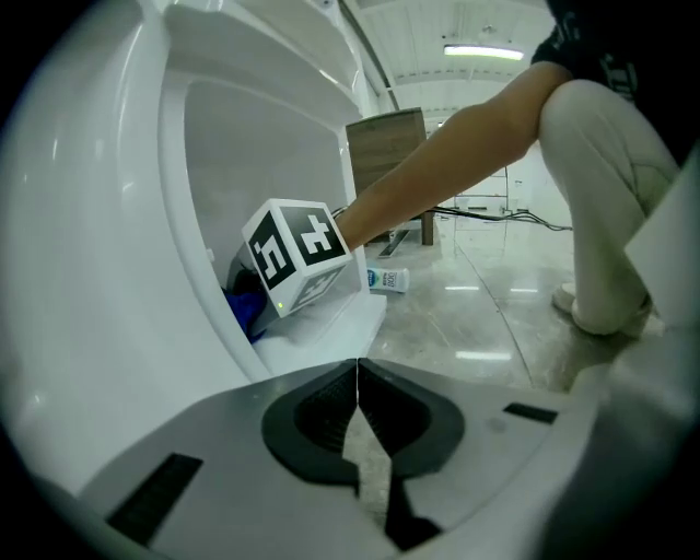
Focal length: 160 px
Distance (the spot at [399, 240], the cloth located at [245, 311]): 105.6 centimeters
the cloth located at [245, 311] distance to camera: 20.3 centimeters
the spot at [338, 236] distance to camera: 15.7 centimeters
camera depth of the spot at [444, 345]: 25.4 centimeters
